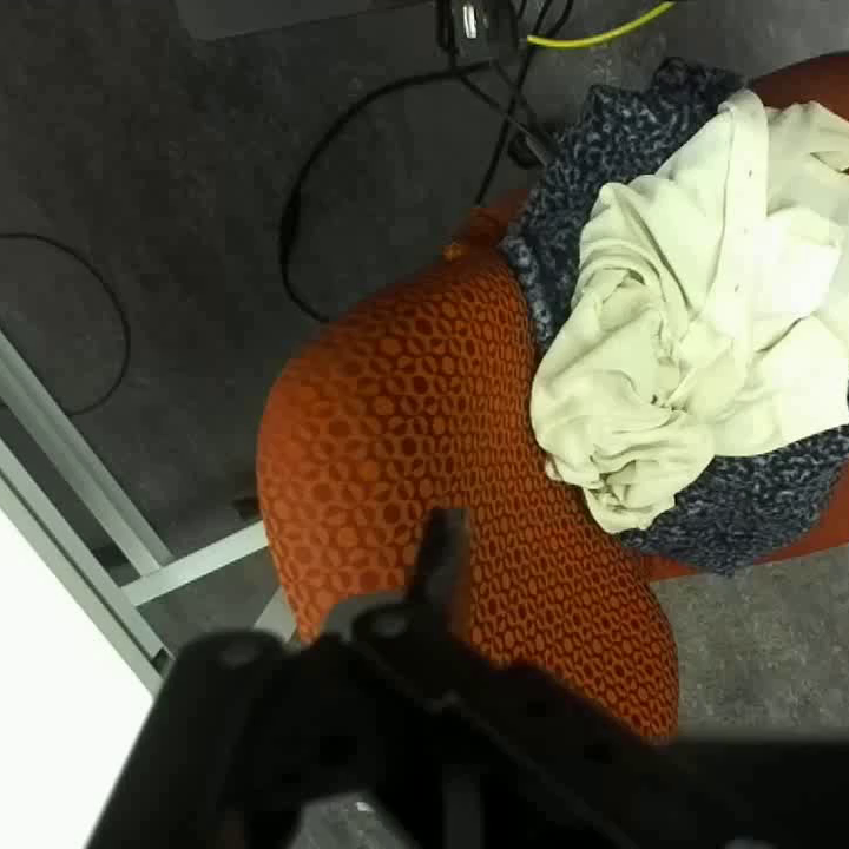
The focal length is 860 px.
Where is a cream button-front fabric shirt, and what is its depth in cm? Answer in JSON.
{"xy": [749, 261], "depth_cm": 69.6}
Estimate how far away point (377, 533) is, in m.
0.521
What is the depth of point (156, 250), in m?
1.485
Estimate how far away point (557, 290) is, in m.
0.686
